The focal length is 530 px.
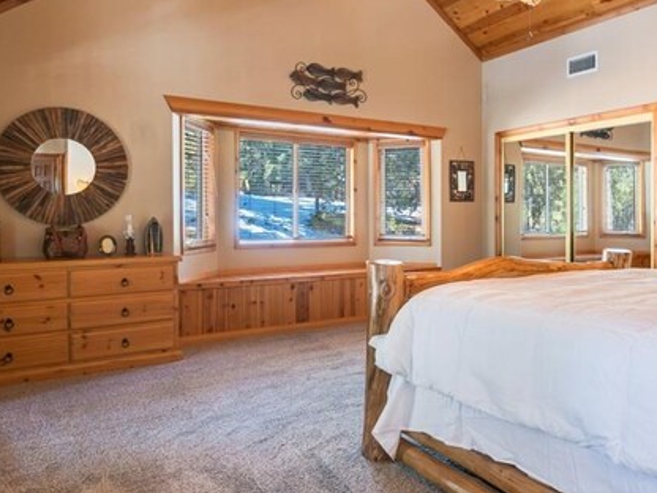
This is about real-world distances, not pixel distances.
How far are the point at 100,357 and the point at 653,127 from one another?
5.06m

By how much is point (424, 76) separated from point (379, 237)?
2.03m

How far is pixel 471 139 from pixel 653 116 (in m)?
2.05

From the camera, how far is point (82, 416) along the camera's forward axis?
3155 mm

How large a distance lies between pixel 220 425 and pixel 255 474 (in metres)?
0.63

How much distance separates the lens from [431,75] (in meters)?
5.93

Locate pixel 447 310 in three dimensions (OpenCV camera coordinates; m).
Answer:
(0.47, 0.25, 2.04)

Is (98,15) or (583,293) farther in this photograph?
(98,15)

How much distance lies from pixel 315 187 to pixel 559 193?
9.27 ft

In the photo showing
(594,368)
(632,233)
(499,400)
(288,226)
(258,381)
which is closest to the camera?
(594,368)

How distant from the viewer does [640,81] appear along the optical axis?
4.69 m

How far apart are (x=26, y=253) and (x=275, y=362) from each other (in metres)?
2.09

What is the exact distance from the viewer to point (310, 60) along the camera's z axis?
5.20 m

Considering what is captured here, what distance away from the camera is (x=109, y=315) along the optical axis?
13.3 ft

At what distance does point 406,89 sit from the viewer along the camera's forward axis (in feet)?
18.9

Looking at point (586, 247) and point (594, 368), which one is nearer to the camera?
point (594, 368)

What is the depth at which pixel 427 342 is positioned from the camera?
2.10 m

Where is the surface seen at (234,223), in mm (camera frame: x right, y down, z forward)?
(-1044, -263, 5924)

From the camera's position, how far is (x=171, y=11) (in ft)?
14.8

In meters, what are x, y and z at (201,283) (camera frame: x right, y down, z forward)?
(-1.19, 0.34, 5.01)

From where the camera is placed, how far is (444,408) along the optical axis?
2.16 metres

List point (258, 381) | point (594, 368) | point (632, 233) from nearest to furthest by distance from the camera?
point (594, 368), point (258, 381), point (632, 233)

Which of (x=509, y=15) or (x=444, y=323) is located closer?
(x=444, y=323)
